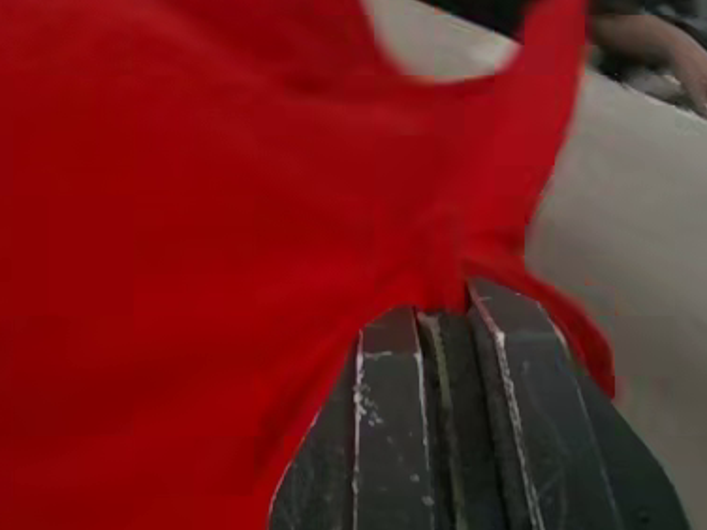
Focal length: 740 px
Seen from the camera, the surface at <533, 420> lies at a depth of 64 mm.
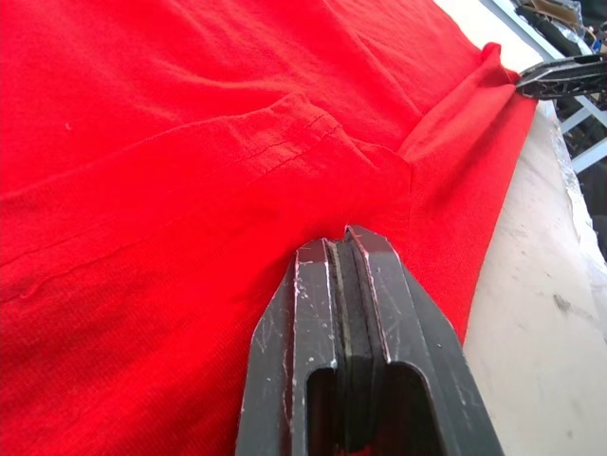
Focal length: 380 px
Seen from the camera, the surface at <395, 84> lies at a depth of 180 mm.
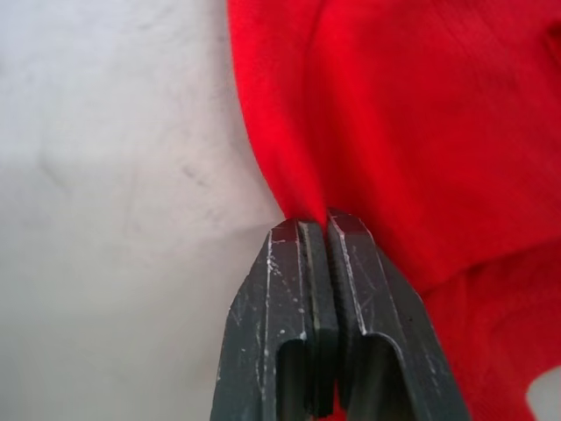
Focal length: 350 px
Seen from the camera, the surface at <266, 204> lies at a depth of 99 mm.
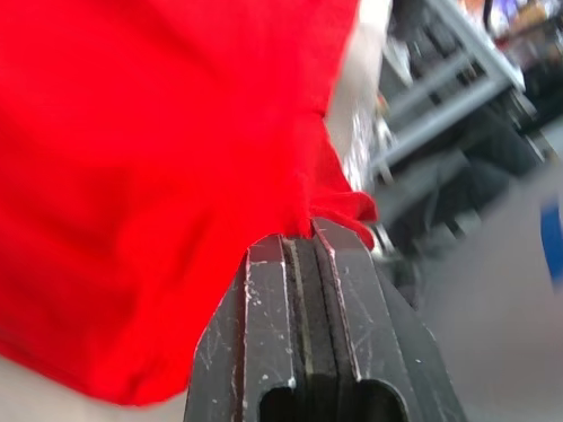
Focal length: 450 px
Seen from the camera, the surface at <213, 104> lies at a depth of 185 mm.
